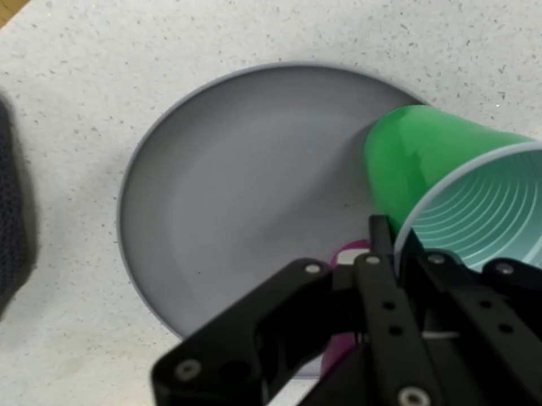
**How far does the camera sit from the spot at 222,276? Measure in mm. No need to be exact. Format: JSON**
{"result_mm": 332}

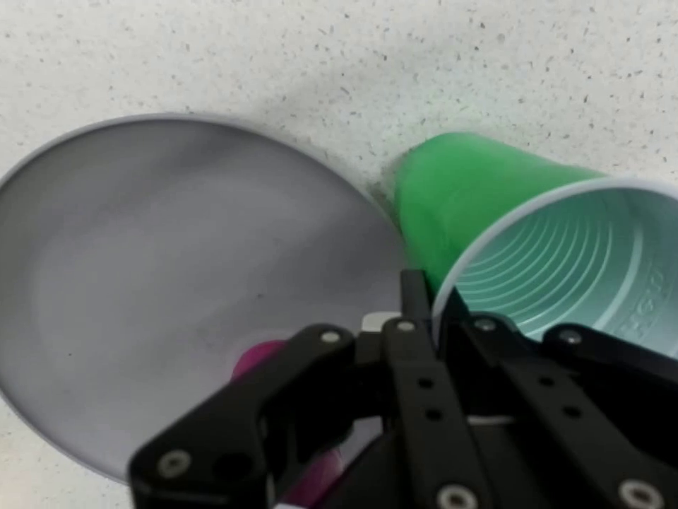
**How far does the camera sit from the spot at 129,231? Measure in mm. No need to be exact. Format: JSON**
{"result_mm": 277}

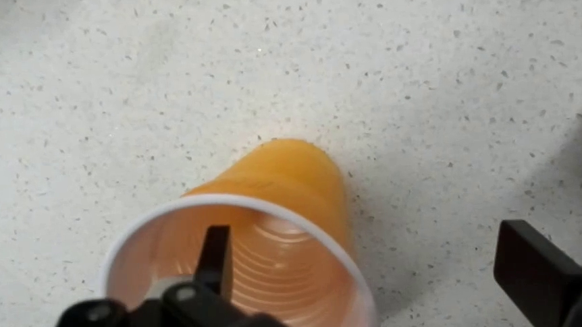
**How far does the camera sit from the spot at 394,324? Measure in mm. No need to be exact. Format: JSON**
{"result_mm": 283}

